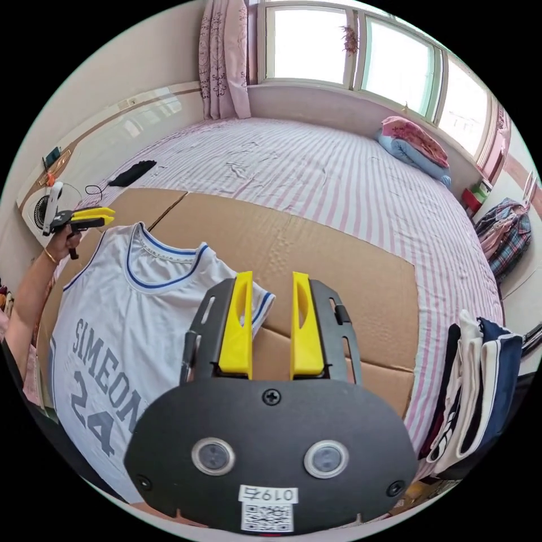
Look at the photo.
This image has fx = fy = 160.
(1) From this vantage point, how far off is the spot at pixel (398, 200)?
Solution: The scene depth at the spot at pixel (398, 200) is 43.5cm.
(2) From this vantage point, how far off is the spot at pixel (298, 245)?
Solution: The scene depth at the spot at pixel (298, 245) is 29.2cm.
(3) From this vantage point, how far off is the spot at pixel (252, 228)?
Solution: The scene depth at the spot at pixel (252, 228) is 31.0cm.
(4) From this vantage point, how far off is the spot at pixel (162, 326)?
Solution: The scene depth at the spot at pixel (162, 326) is 21.2cm.
